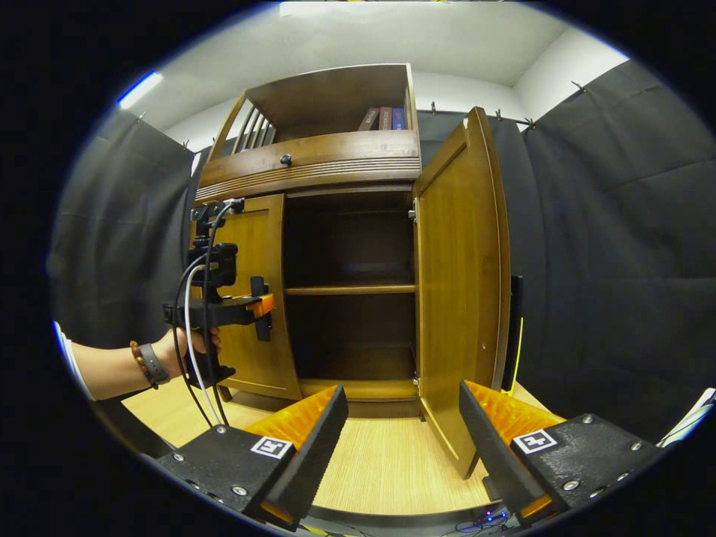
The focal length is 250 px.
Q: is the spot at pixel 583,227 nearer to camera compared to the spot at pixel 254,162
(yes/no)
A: No
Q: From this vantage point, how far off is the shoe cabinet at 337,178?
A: 18 in
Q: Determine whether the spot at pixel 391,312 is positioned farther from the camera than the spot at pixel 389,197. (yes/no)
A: Yes
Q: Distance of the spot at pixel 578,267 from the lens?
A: 25 in
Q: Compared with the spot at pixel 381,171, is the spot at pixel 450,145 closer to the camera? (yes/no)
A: Yes
